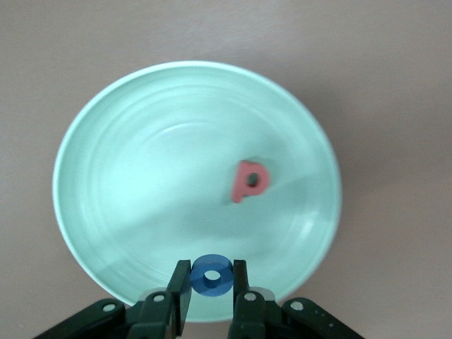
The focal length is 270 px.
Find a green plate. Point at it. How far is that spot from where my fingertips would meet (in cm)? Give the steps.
Where the fingertips would meet: pixel (211, 276), depth ≈ 16.4 cm
Green plate: pixel (114, 162), depth ≈ 19.6 cm
Forward = object depth − fingertip depth = 19.6 − 16.4 = 3.2 cm
Right of the fingertips ≈ -7.2 cm
Down from the fingertips ≈ -6.9 cm
Straight-line distance = √(forward² + right² + down²) = √(3.2² + (-7.2)² + (-6.9)²) = 10.5 cm
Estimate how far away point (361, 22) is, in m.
0.18
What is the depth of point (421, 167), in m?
0.21
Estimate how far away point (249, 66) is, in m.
0.18
